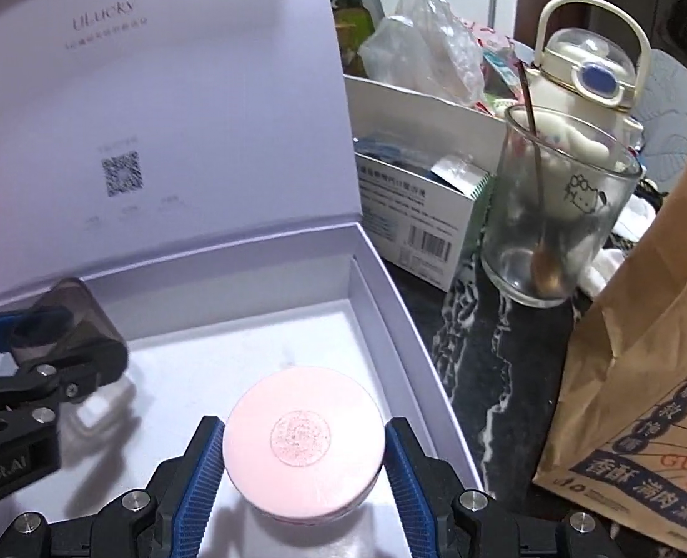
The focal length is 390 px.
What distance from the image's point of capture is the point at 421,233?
8.80 inches

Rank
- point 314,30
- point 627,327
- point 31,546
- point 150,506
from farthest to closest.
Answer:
point 314,30 > point 627,327 > point 150,506 > point 31,546

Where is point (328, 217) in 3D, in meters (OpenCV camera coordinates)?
(-0.007, -0.030, 0.188)

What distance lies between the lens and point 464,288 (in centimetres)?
24.2

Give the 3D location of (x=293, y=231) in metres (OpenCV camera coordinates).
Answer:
(-0.024, -0.023, 0.186)

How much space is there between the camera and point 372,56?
0.247m

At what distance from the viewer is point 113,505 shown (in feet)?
0.200

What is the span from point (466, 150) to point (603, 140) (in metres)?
0.117

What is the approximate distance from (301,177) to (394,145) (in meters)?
0.075

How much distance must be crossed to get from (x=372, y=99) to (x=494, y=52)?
1.425ft

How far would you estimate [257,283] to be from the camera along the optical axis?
20.0cm

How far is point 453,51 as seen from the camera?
0.798 feet

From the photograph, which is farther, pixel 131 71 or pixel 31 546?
pixel 131 71

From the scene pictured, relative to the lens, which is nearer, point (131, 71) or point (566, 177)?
point (131, 71)

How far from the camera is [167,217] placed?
16.8 centimetres

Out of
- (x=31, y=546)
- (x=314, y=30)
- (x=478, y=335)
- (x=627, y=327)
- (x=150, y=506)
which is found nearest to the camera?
(x=31, y=546)

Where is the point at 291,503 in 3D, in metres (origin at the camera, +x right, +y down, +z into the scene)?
(-0.013, 0.061, 0.091)

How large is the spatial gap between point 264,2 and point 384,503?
238 mm

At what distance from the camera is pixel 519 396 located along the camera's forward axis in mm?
187

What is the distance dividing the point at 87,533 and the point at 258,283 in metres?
0.154

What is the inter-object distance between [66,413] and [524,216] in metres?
0.281

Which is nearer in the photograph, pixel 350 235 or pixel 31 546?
pixel 31 546

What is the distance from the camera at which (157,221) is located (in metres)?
0.167
